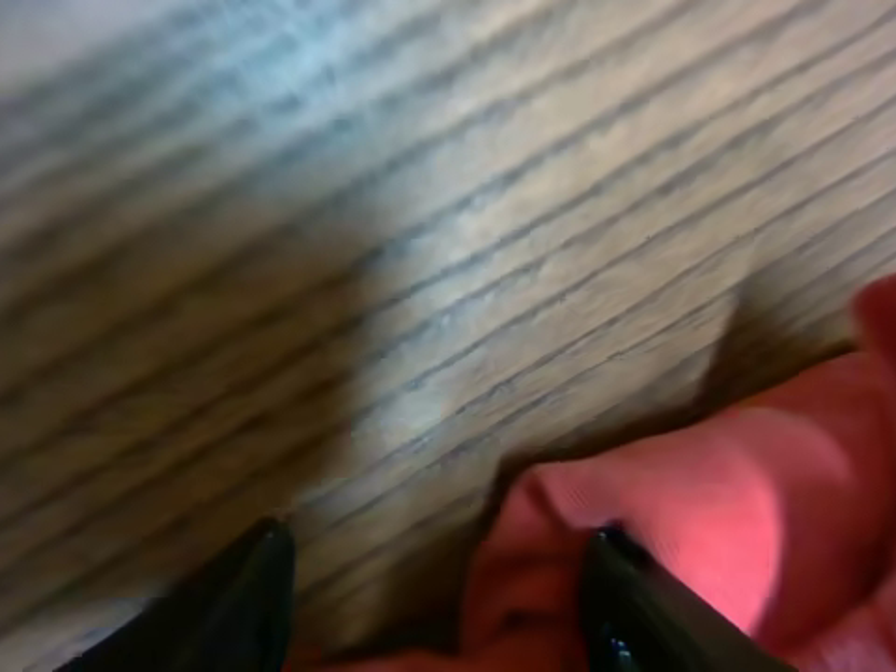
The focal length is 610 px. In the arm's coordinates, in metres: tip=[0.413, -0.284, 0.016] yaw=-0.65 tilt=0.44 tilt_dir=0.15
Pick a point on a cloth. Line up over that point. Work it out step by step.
Cloth: at (833, 506)
Spot straight below the gripper: (414, 516)
Error right in the image ≈ 0.067 m
Error up in the image ≈ 0.004 m
Image right, in the arm's axes = (cos(yaw), sin(yaw)) = (cos(-0.65), sin(-0.65)) = (0.796, -0.605)
Image up, in the arm's axes = (-sin(yaw), cos(yaw)) = (0.605, 0.796)
Move = error right * image right + error up * image up = 0.067 * (0.796, -0.605) + 0.004 * (0.605, 0.796) = (0.056, -0.037) m
Target = tip + move = (0.413, -0.284) + (0.056, -0.037) = (0.469, -0.321) m
Length of the move = sqrt(0.056^2 + (-0.037)^2) = 0.067 m
Lined up to begin with (within 0.02 m)? 0.067 >= 0.02, so no
